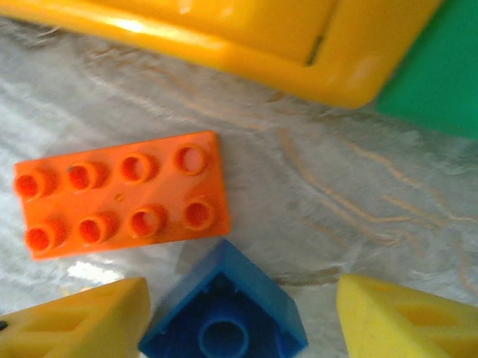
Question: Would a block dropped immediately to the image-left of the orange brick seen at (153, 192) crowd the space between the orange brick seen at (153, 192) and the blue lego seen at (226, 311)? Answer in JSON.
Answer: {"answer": "no"}

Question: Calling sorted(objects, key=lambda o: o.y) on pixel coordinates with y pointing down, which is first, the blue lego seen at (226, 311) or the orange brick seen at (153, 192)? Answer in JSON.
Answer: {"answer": "the orange brick"}

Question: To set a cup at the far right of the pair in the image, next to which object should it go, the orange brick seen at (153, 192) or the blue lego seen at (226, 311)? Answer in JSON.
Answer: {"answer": "the blue lego"}

